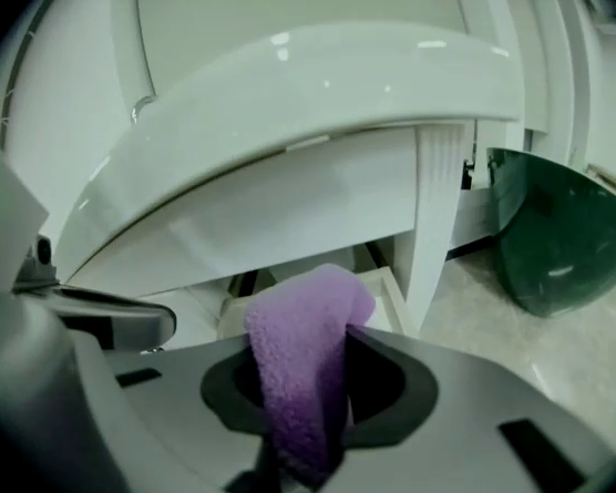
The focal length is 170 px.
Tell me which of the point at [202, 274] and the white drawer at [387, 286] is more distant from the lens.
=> The white drawer at [387, 286], I'd say.
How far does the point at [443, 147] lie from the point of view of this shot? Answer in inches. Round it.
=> Its depth is about 4 inches.
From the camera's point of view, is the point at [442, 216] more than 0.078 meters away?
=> yes
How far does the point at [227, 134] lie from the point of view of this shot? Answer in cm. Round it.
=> Estimated at 6 centimeters.
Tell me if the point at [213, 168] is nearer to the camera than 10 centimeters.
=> yes
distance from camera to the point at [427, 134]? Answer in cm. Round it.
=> The depth is 9 centimeters.
